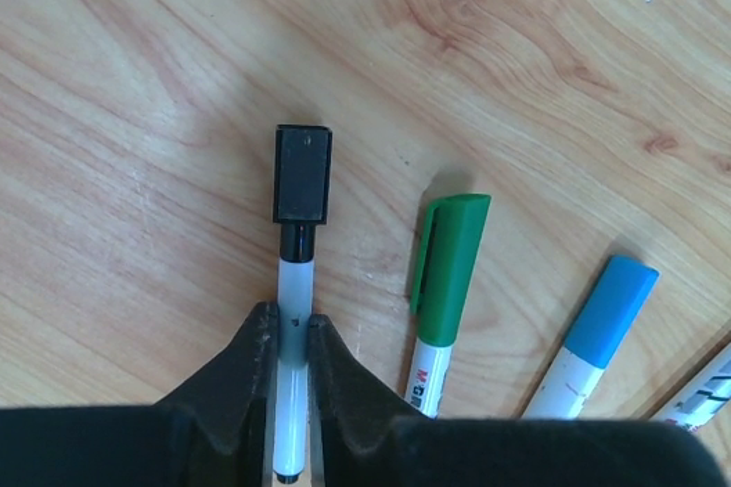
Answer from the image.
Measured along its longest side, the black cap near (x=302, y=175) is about 2 centimeters.
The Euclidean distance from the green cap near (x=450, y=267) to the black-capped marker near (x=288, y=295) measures 4 centimeters.
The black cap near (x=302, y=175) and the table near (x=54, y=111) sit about 6 centimeters from each other.
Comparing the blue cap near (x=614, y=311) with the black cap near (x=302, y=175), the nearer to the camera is the black cap.
